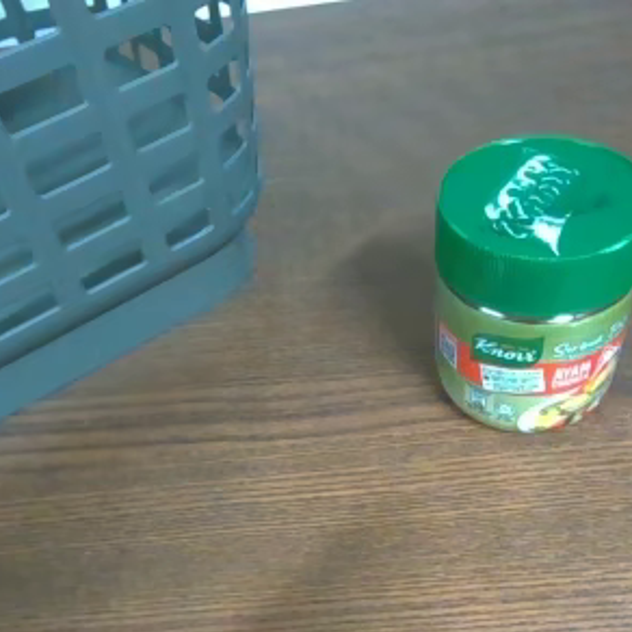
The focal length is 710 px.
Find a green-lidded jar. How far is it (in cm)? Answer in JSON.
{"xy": [546, 198], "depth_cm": 21.8}
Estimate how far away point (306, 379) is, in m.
0.292
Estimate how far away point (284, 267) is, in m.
0.341
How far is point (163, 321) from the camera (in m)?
0.313
